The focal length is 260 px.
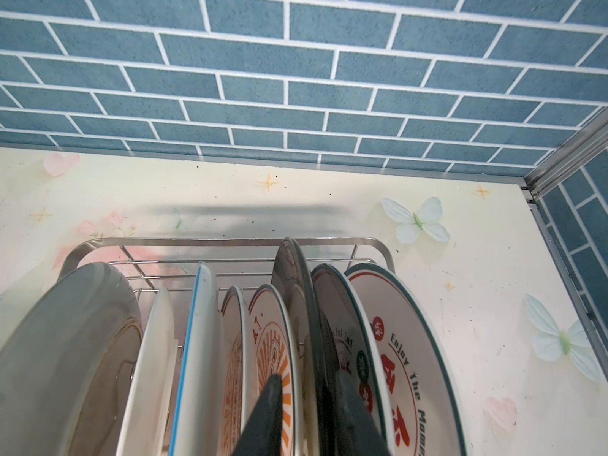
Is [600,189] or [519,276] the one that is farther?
[600,189]

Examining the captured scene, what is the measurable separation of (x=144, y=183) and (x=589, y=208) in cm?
73.5

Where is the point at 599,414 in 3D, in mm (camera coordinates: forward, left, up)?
(304, -365, -214)

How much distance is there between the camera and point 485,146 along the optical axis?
453mm

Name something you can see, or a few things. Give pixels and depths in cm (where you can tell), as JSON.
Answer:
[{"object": "sunburst plate", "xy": [269, 335]}, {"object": "red-lettered plate", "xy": [400, 347], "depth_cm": 18.1}]

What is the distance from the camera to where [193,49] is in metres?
0.331

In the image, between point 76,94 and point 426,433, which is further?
point 76,94

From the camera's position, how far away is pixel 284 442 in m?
0.106

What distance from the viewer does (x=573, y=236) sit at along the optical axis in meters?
0.448

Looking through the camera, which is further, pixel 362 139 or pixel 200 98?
pixel 362 139

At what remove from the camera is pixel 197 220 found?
39.1 cm

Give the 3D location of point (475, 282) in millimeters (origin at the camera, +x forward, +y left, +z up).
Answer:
(376, -253, -76)

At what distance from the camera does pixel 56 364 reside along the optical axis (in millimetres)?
127

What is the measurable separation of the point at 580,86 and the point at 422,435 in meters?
0.484

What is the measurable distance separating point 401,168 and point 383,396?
1.484 ft

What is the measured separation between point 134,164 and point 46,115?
0.467 ft

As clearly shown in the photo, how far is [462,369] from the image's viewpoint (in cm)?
31.8

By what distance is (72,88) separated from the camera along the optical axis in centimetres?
37.8
